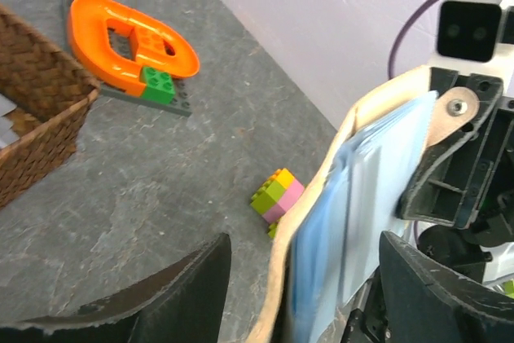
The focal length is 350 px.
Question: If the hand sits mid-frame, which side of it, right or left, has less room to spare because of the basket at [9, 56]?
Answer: Left

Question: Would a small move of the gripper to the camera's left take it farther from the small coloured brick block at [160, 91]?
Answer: No

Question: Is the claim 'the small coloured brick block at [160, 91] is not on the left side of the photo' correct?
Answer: No

